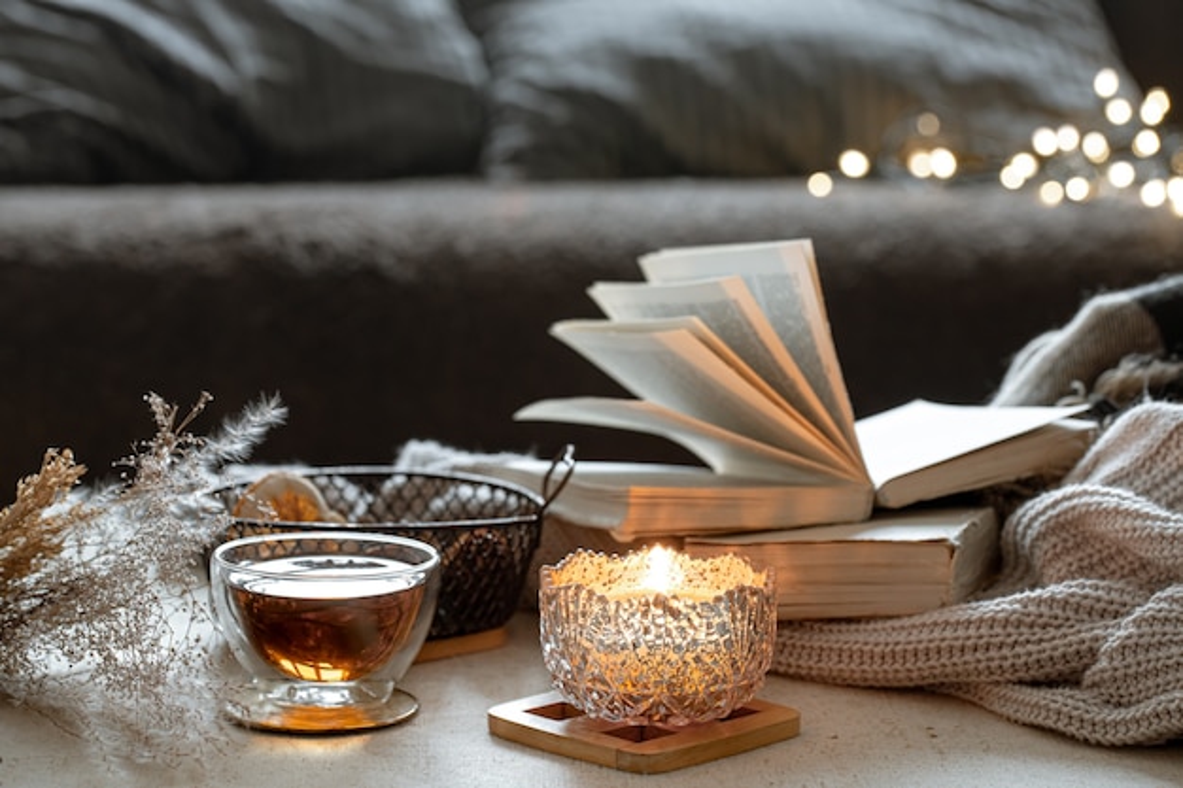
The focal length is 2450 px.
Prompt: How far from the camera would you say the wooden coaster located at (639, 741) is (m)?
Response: 1.028 m

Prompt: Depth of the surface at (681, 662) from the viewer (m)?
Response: 1.018 m

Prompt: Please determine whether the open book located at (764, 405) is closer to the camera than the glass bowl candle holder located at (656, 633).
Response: No

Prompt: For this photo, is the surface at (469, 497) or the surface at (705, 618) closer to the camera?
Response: The surface at (705, 618)

